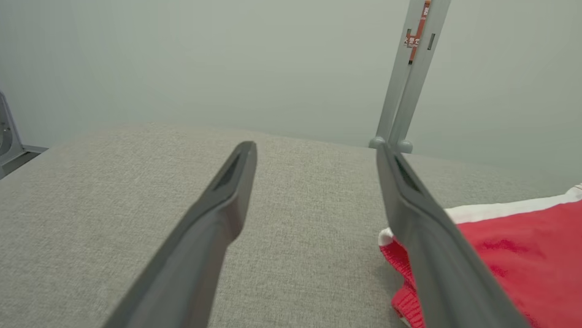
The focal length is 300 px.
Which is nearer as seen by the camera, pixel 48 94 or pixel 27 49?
pixel 27 49

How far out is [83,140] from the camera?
15.47 inches

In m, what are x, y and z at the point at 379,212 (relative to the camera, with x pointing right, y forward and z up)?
(0.089, 0.300, -0.048)

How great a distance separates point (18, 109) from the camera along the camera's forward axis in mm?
799

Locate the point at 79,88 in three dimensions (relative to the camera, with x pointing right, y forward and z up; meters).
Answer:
(-0.530, 0.747, 0.190)

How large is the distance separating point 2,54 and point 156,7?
43.8 centimetres

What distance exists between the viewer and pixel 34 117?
807mm

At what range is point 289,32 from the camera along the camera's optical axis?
24.61 inches

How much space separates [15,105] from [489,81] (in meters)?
1.199

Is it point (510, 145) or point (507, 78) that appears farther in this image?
point (510, 145)

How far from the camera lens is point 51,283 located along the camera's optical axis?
21.9 centimetres

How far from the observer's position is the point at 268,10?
1.981 feet

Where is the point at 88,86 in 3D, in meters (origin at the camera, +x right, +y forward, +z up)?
(-0.506, 0.742, 0.192)

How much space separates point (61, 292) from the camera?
0.214m

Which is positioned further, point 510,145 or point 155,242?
point 510,145

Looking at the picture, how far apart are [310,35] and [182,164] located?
0.427 metres

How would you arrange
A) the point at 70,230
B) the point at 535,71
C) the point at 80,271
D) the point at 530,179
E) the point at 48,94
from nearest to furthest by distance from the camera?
the point at 80,271
the point at 70,230
the point at 530,179
the point at 535,71
the point at 48,94

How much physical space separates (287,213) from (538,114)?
723mm

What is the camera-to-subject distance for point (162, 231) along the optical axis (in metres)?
0.262

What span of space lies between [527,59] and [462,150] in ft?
0.818

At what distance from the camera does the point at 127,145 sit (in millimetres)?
380

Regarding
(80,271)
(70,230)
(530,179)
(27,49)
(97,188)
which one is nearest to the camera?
(80,271)

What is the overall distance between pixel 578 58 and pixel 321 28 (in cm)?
56.8
